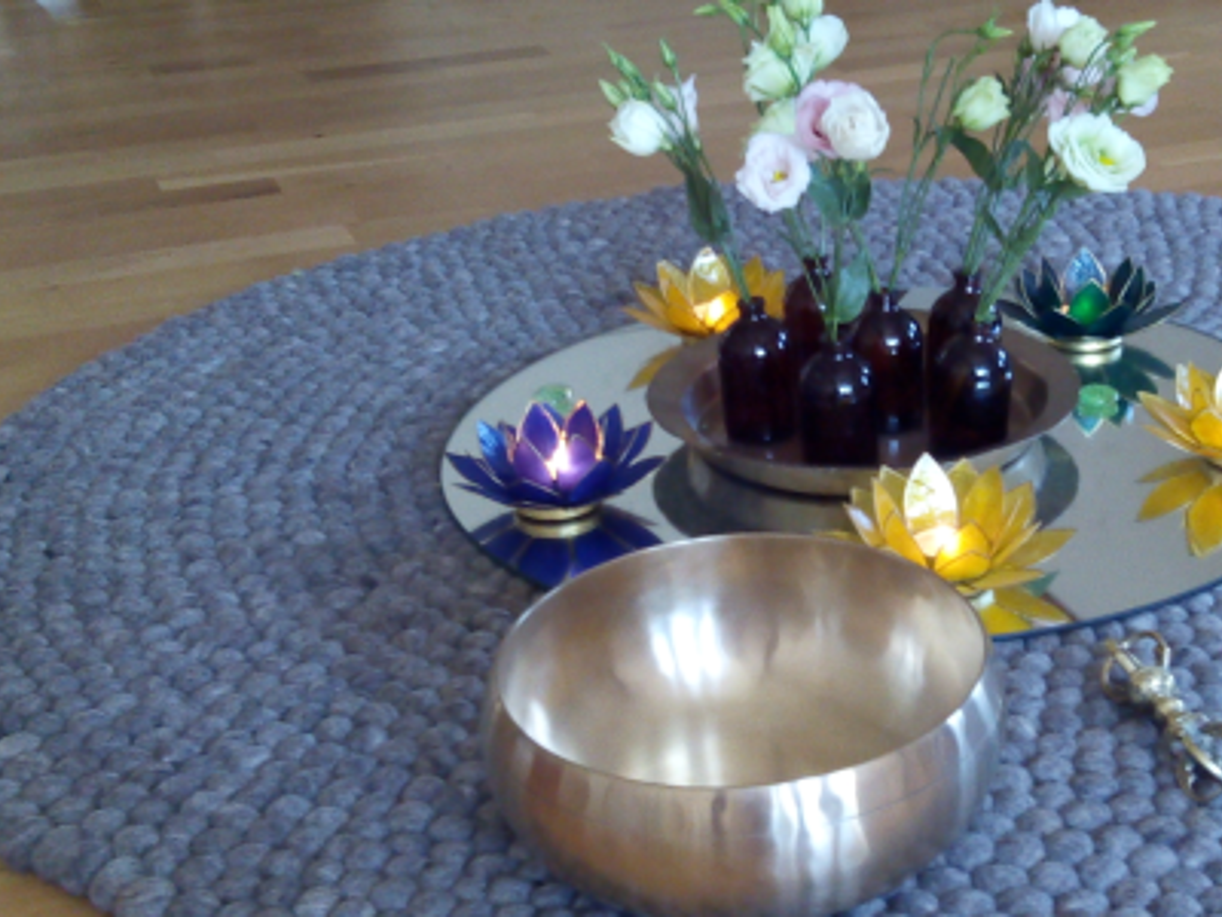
the brown glass vase at (756, 377) z distance from camera - 1.7 m
the blue lotus candle holder at (557, 466) or the brass tray at (902, 450) larger - the brass tray
the green lotus candle holder at (1086, 304) depth (from camera) - 1.8 m
